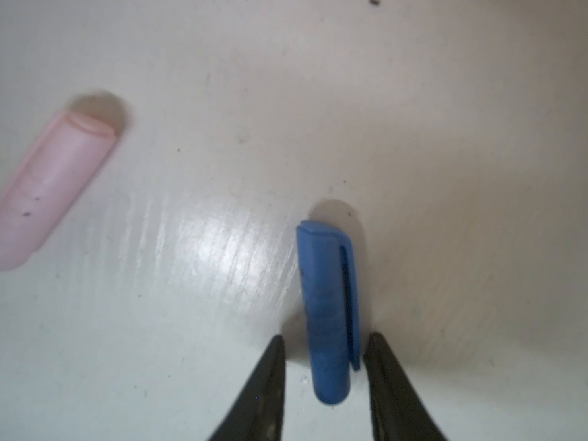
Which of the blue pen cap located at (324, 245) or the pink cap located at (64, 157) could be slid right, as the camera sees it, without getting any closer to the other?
the blue pen cap
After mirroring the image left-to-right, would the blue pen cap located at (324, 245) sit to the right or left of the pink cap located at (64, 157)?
left
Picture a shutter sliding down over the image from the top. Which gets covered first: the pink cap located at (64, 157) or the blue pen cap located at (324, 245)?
the pink cap
